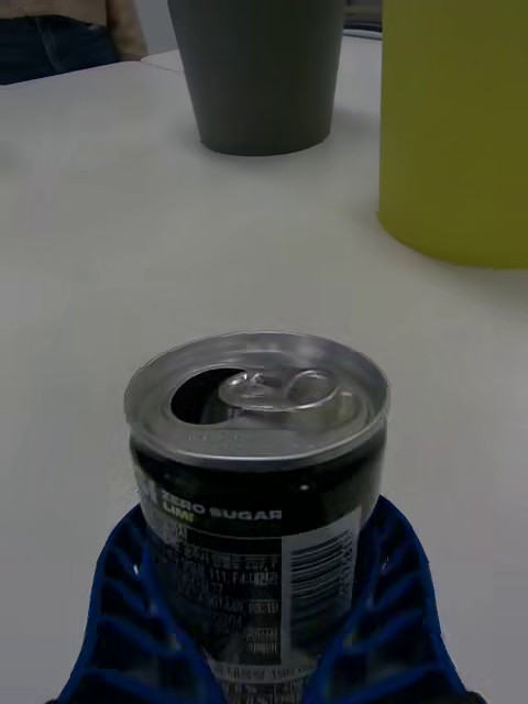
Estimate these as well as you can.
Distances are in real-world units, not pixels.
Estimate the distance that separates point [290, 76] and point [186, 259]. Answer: Approximately 23.4 centimeters.
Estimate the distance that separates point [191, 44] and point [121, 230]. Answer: Approximately 20.6 centimeters.
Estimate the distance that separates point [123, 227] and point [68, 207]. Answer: Approximately 7.7 centimeters.
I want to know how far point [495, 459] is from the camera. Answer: About 18.7 centimeters from the camera.
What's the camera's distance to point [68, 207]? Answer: 39.8 centimeters, roughly.
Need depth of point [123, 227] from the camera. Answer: It's roughly 36.4 centimeters from the lens.
